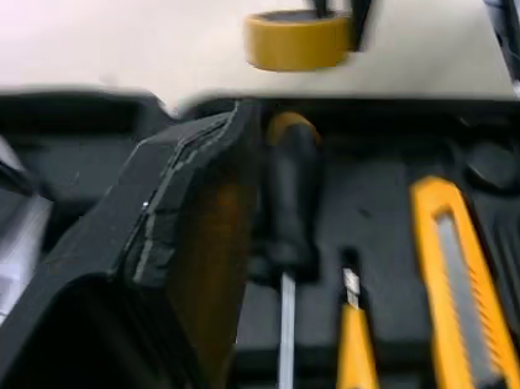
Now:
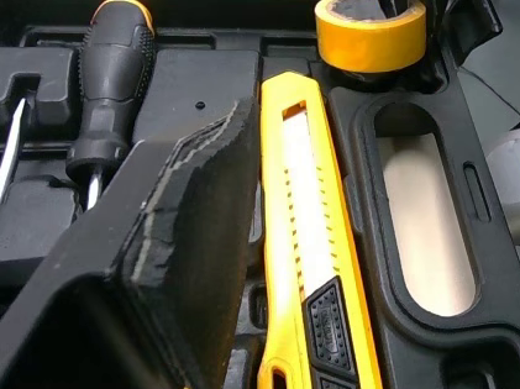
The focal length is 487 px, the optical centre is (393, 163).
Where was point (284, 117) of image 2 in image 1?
[435, 220]
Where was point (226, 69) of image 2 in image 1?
[381, 178]
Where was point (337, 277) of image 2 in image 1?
[503, 376]
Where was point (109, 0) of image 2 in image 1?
[284, 121]
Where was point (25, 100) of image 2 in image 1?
hidden
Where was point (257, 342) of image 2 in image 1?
out of view
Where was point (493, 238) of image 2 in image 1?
out of view
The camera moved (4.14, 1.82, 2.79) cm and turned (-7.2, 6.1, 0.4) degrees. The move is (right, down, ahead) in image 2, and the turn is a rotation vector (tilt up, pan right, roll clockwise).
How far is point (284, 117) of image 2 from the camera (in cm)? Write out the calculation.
Match in image 1: (435, 220)
Lens distortion: small
Without the rotation = (435, 220) rotated by (7.2, -6.1, -0.4) degrees = (383, 158)
Parallax in x = 383 − 284 = 99 px
Pixels from centre = 383 − 393 = -10 px
Depth = (focal length × move right − pixels from centre × move ahead) / parallax = (487 × 4.14 − (-10) × 2.79) / 99 = (2016.18 − (-27.9)) / 99 = 2044.08 / 99 = 20.6 cm
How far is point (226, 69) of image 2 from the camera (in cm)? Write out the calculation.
Match in image 1: (381, 178)
Lens distortion: small
Without the rotation = (381, 178) rotated by (7.2, -6.1, -0.4) degrees = (328, 117)
Parallax in x = 328 − 226 = 102 px
Pixels from centre = 328 − 393 = -65 px
Depth = (focal length × move right − pixels from centre × move ahead) / parallax = (487 × 4.14 − (-65) × 2.79) / 102 = (2016.18 − (-181.35)) / 102 = 2197.53 / 102 = 21.5 cm
